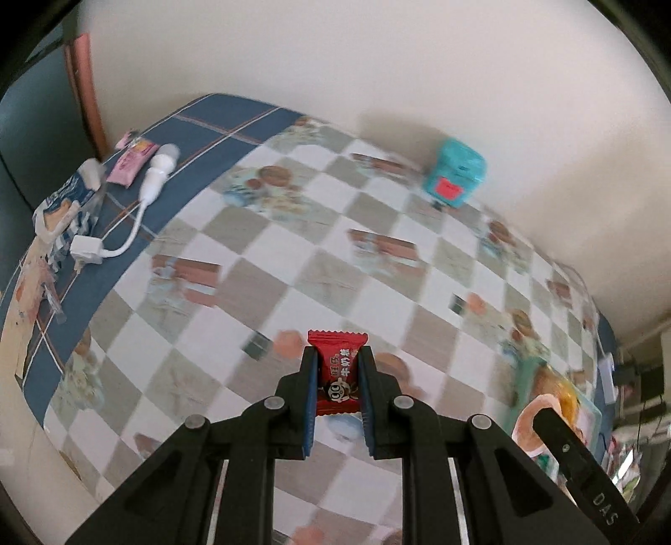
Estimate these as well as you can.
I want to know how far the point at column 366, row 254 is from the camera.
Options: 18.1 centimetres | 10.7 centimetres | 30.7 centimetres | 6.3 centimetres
30.7 centimetres
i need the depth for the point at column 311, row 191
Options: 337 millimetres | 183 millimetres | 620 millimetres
337 millimetres
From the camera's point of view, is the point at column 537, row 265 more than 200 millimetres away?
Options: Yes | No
Yes
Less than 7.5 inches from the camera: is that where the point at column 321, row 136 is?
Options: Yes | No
No
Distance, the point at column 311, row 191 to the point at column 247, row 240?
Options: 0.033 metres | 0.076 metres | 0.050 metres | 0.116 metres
0.116 metres
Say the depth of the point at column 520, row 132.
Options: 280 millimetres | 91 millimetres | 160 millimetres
280 millimetres
